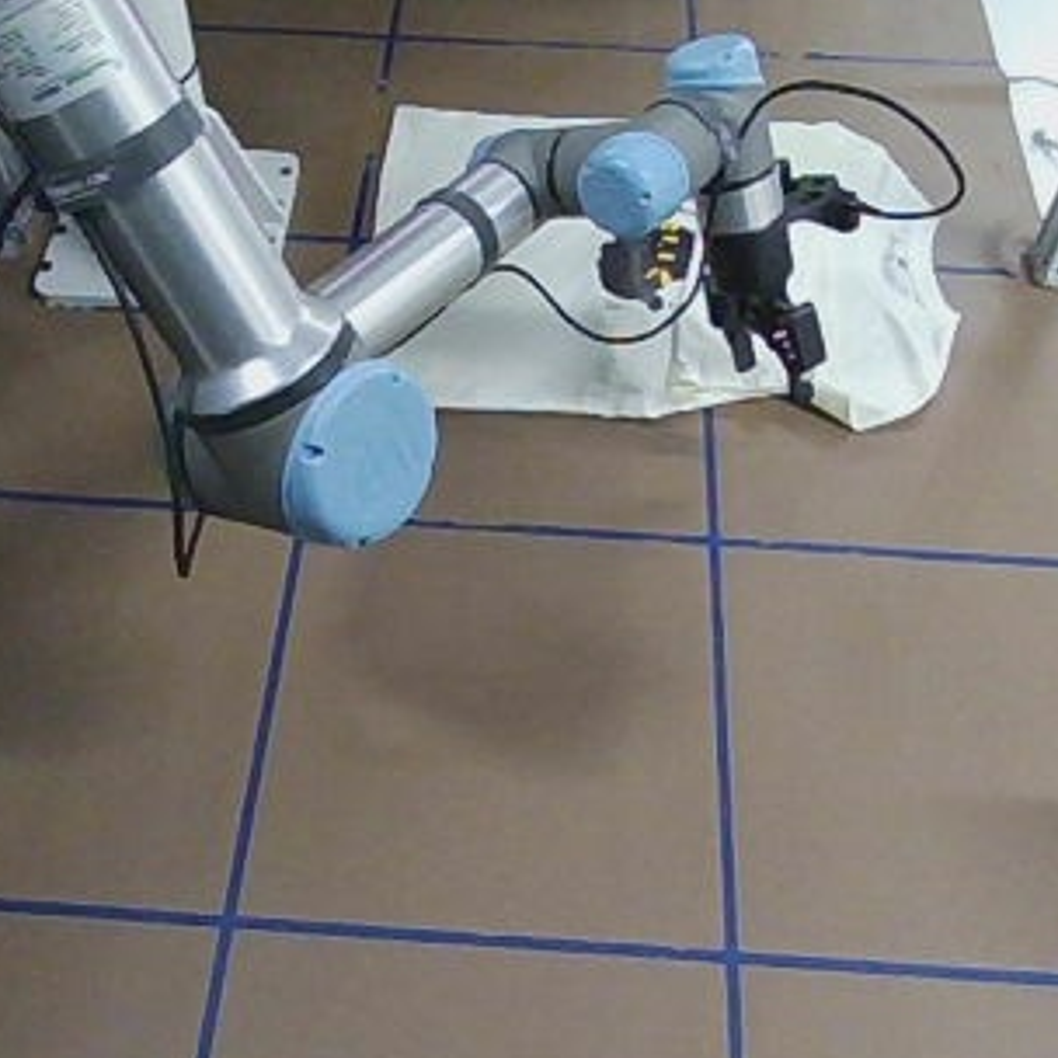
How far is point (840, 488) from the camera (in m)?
1.274
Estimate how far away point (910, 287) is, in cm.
143.6
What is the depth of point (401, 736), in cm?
111.5
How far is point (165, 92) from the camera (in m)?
0.669
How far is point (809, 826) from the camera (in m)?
1.065
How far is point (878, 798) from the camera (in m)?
1.087
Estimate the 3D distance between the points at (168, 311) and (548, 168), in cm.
43.8
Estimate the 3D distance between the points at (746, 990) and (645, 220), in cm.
59.8
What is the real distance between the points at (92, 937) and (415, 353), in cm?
67.5
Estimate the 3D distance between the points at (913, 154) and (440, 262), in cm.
84.7
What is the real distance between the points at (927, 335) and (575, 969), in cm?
79.7
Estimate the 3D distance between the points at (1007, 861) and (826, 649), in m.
0.233
